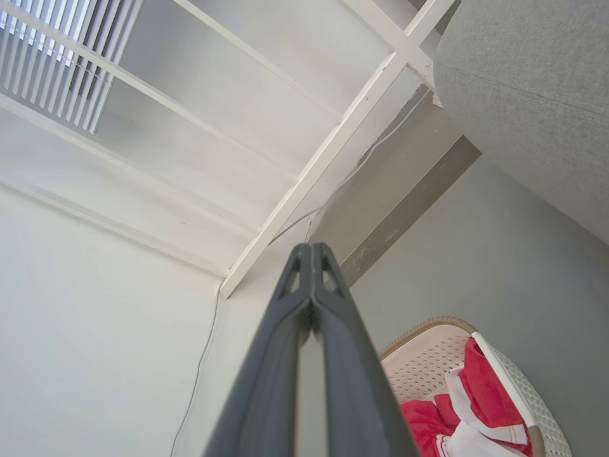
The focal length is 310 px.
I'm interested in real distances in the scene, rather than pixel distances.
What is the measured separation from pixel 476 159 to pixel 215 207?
25.88 inches

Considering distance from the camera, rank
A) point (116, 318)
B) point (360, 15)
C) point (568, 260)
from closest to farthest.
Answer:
point (568, 260) → point (360, 15) → point (116, 318)

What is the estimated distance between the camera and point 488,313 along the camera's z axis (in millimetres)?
507

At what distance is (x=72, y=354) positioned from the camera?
0.788 m

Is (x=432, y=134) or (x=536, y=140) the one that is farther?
(x=432, y=134)

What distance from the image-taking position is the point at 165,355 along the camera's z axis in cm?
90.2

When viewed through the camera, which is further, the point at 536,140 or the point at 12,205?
the point at 12,205

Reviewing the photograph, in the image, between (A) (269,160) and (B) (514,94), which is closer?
(B) (514,94)

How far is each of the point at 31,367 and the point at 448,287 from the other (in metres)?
0.996

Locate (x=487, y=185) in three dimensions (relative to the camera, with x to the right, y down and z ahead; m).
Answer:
(0.366, -0.085, 0.622)

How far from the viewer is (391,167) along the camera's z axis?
2.677ft

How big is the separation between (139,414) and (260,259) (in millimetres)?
566

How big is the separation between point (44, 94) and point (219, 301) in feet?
2.365

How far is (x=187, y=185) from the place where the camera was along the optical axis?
1018 mm

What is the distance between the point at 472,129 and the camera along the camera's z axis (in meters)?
0.381

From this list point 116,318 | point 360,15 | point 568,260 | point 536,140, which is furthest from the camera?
point 116,318

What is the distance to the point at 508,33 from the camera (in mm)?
272

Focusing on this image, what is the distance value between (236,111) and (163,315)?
2.153ft

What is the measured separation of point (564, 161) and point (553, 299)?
0.293 meters

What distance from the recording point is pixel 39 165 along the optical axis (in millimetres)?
800

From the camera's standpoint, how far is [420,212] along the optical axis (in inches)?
28.96

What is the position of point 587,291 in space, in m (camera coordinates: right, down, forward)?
(0.378, 0.084, 0.408)

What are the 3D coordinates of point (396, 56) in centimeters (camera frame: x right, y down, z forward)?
(20.0, -37.5, 67.6)
